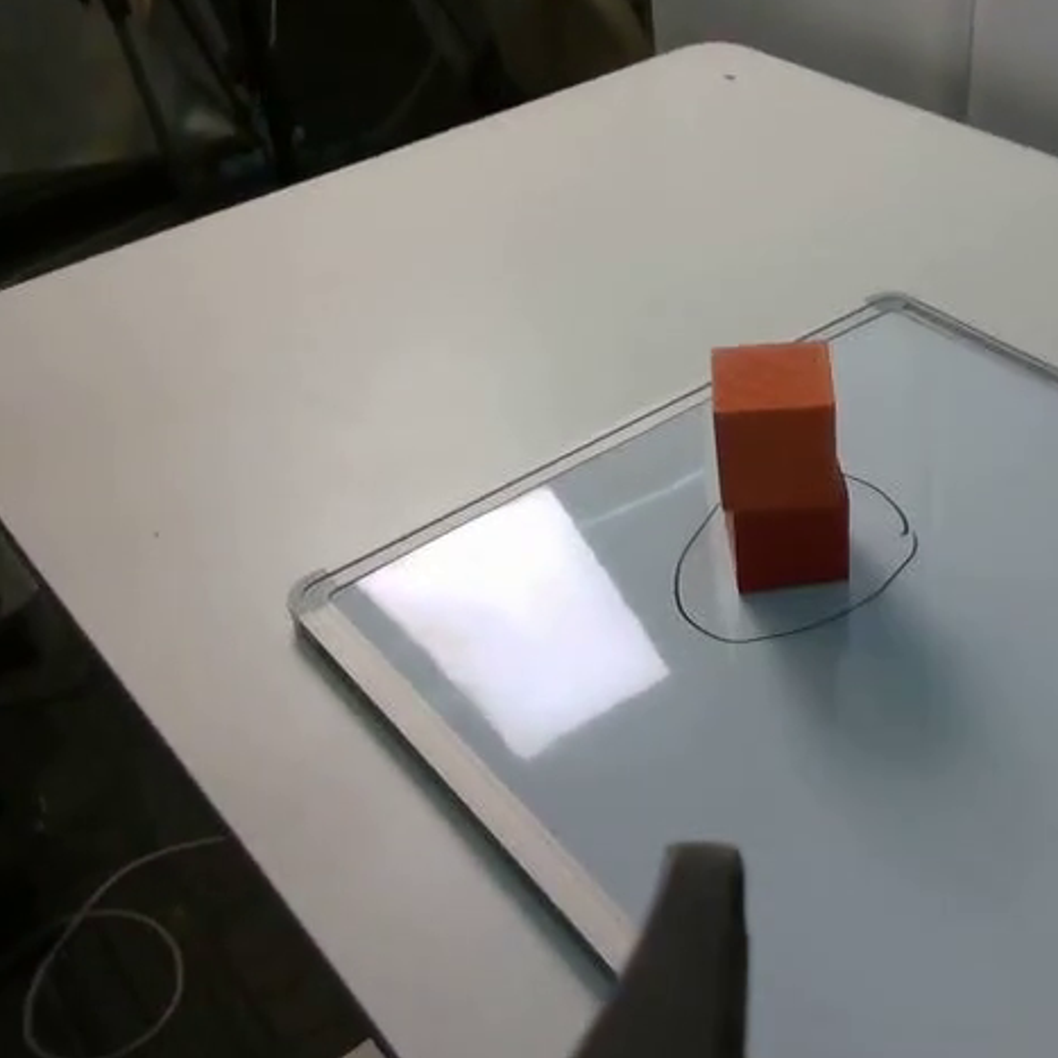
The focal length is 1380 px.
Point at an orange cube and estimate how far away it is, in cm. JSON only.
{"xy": [773, 404], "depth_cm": 54.6}
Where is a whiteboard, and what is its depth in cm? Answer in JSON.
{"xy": [1045, 778], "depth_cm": 52.1}
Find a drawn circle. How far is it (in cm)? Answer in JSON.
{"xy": [884, 540], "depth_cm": 63.6}
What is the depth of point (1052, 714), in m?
0.546
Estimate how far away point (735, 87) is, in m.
1.088
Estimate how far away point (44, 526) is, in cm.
69.0
